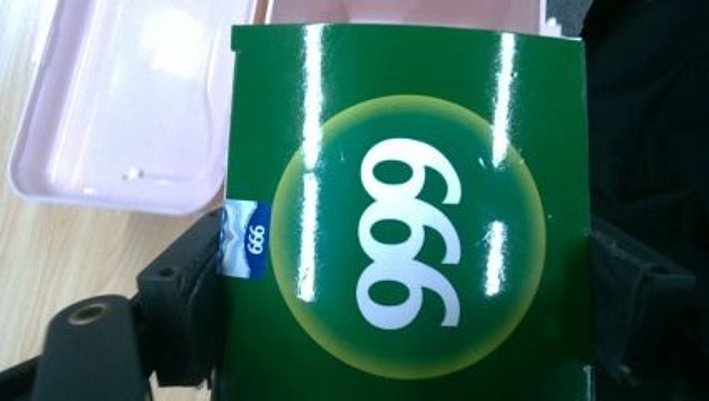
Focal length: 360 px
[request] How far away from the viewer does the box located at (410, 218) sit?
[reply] 73mm
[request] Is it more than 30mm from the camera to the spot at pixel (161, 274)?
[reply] yes
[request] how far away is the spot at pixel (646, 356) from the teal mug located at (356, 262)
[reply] not in the image
